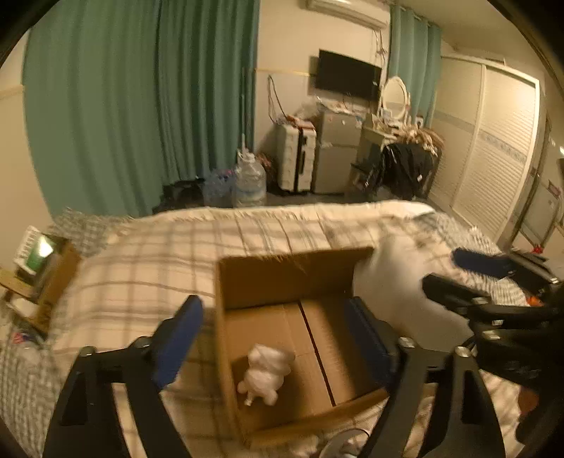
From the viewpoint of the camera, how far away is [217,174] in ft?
5.972

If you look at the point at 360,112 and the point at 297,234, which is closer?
the point at 297,234

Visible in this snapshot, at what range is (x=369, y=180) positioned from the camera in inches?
49.88

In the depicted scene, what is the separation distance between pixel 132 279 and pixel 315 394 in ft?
0.939

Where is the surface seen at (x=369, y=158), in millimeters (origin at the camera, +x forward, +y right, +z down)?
(1925, 963, -833)

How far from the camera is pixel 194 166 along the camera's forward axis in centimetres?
205.7

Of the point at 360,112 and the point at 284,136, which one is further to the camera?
the point at 360,112

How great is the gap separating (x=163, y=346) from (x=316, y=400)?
0.750 ft

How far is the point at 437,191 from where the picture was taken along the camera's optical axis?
81.10 inches

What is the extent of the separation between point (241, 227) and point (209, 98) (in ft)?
6.184

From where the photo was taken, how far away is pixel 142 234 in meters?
0.363

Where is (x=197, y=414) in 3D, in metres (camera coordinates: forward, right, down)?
(0.163, -0.080, 0.182)

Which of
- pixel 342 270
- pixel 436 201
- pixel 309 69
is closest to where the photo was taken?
pixel 342 270

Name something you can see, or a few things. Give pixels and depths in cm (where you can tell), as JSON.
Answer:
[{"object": "plaid blanket", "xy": [148, 261], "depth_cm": 28.6}, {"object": "open cardboard box", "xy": [282, 278], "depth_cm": 26.8}, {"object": "water jug", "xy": [248, 183]}]

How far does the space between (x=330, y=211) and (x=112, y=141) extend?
1.215m

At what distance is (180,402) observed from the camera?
16.7 cm

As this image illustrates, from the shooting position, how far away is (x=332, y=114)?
61.43 inches

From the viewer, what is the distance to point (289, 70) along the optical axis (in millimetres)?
1569
